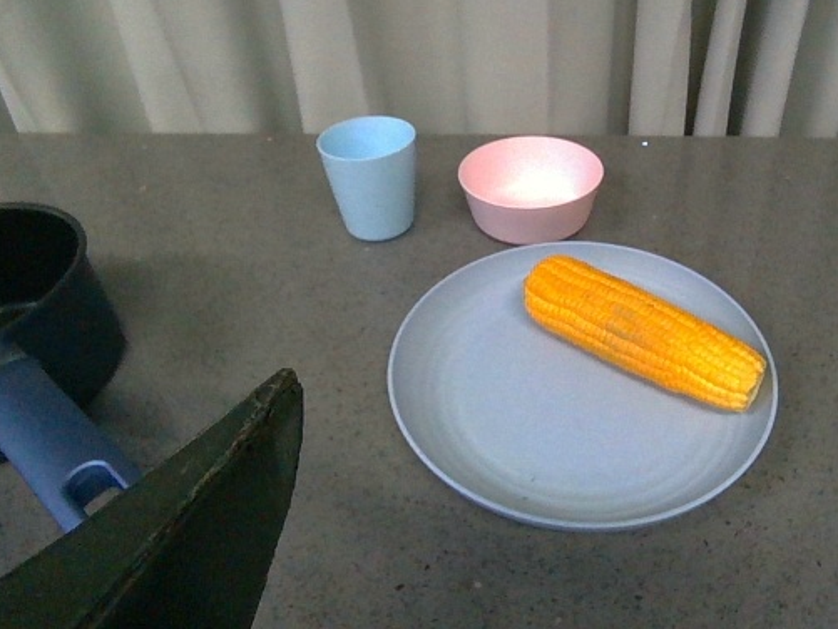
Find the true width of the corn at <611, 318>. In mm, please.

47 millimeters

